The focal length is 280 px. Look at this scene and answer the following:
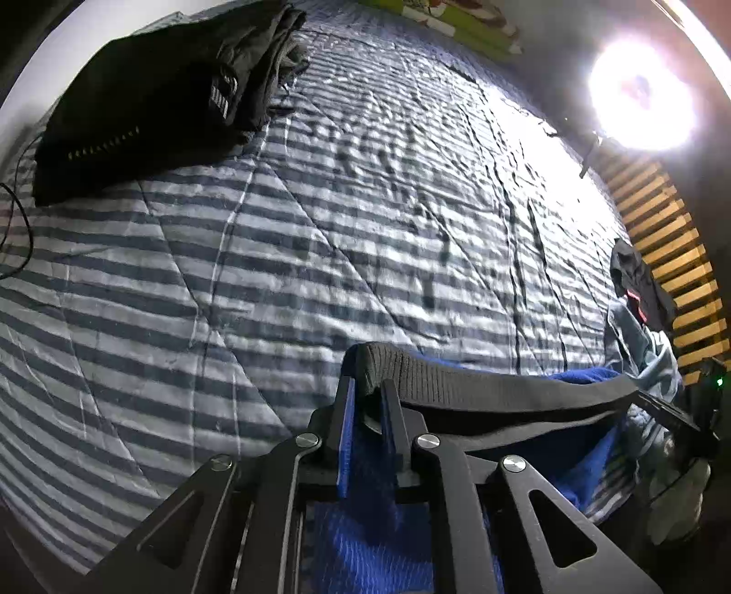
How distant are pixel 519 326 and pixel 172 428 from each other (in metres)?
0.300

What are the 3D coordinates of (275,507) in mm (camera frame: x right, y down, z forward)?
(-21, 44, 50)

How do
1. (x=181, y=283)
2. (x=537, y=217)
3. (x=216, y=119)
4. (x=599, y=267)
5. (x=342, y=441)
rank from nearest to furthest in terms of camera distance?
1. (x=342, y=441)
2. (x=216, y=119)
3. (x=181, y=283)
4. (x=537, y=217)
5. (x=599, y=267)

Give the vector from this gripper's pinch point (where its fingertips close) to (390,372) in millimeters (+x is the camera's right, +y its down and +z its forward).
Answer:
(13, -2, 18)

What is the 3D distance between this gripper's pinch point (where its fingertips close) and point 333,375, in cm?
5.1

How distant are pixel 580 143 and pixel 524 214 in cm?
84.9

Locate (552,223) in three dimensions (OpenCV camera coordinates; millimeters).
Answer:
(280, -132, 345)

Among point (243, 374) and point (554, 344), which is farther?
point (554, 344)

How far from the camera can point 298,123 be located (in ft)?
0.765

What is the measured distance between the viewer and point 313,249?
19.8cm

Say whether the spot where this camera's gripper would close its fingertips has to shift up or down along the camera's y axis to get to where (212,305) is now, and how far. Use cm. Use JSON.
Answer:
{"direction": "up", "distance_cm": 3.8}

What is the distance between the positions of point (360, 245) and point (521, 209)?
0.247 metres

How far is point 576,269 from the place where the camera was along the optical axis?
334mm

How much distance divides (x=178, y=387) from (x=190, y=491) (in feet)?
0.374

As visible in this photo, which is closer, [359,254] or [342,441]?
[342,441]

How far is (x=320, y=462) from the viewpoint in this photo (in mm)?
72

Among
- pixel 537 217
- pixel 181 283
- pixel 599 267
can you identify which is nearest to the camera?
pixel 181 283

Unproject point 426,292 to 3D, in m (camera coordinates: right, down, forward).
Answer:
(0.047, -0.015, 0.221)

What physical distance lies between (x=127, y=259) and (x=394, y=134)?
29.3 cm

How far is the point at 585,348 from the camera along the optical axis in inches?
11.43

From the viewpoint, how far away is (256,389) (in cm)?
15.8

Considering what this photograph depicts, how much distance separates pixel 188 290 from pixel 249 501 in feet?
0.486

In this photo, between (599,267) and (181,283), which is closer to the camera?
(181,283)

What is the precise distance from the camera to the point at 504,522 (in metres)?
0.049

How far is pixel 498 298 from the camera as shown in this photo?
0.250 m

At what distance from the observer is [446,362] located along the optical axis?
20.9 cm

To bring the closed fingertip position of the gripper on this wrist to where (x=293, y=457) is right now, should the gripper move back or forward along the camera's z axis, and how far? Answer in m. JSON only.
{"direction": "back", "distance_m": 0.062}
